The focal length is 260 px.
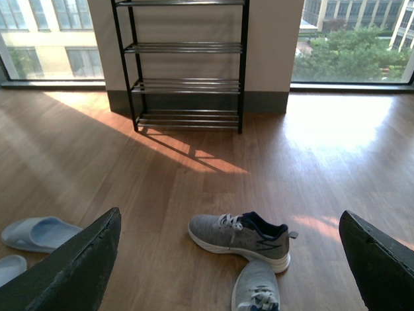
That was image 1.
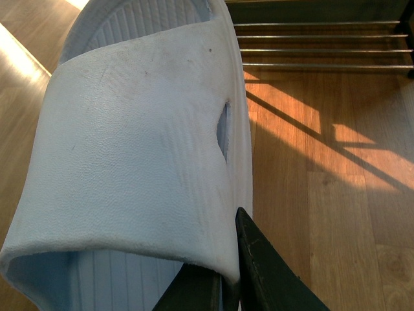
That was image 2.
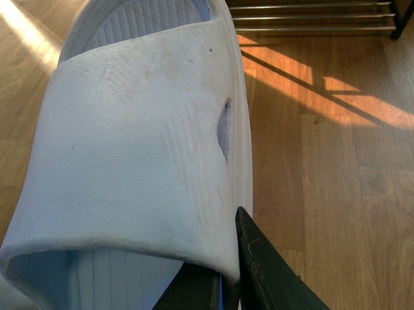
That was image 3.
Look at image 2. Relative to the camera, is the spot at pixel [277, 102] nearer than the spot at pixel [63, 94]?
no
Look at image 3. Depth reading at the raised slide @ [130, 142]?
74 mm
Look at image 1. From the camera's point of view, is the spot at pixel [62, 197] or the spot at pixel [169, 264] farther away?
the spot at pixel [62, 197]
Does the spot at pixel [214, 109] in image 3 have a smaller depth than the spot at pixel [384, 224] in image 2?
yes
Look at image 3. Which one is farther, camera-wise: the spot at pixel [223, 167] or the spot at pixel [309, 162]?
the spot at pixel [309, 162]
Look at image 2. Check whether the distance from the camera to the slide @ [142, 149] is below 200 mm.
yes
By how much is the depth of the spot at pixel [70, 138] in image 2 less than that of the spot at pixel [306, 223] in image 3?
405 mm
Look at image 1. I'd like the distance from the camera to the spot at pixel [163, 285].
598 mm
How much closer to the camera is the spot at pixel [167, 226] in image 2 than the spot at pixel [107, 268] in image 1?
23 mm
